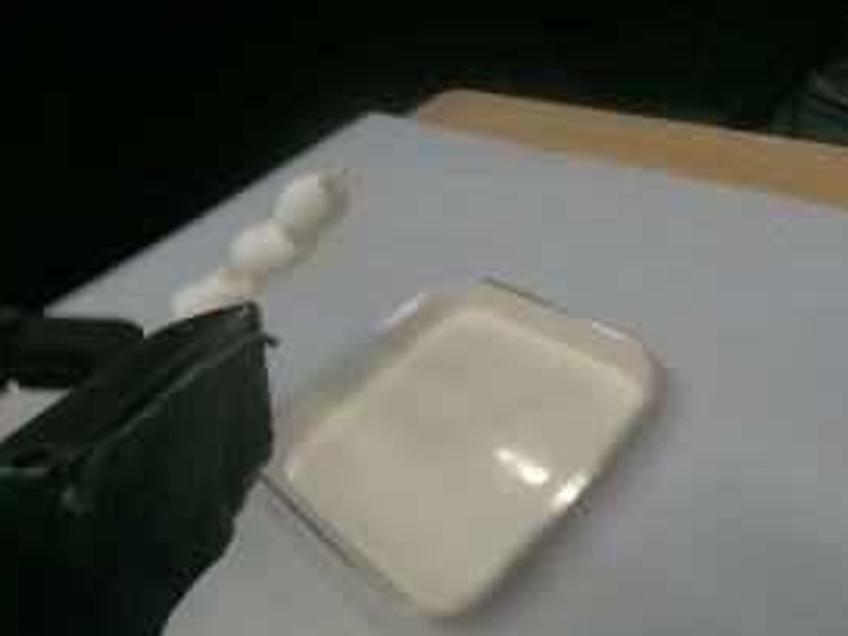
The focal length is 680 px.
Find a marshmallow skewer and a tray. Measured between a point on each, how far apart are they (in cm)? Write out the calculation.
Marshmallow skewer: at (266, 244), depth ≈ 23.5 cm
Tray: at (603, 347), depth ≈ 32.2 cm
Gap across the image ≈ 13.3 cm
Depth gap = 32.2 - 23.5 = 8.7 cm
Distance = √(gap across the image² + depth gap²) = √(13.3² + 8.7²) = 15.9 cm
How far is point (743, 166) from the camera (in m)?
0.46
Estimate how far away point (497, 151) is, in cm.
53.1
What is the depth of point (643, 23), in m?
1.55
